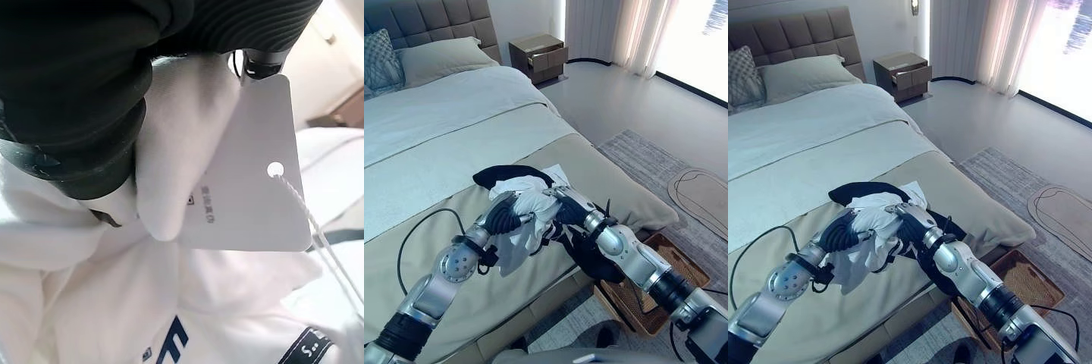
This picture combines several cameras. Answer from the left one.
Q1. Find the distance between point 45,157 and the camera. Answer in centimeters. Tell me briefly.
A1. Its depth is about 6.5 cm.

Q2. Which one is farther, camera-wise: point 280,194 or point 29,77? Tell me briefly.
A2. Point 280,194 is more distant.

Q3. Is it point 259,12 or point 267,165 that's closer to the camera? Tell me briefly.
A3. I'd say point 259,12.

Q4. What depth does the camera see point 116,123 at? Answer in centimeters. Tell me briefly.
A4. Around 6.4 cm.

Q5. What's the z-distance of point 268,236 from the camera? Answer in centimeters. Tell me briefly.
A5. Maybe 11.4 cm.

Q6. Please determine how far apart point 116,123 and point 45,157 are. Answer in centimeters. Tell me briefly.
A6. Roughly 2.3 cm in a straight line.

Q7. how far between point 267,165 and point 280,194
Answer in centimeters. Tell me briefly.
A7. Roughly 1.5 cm.

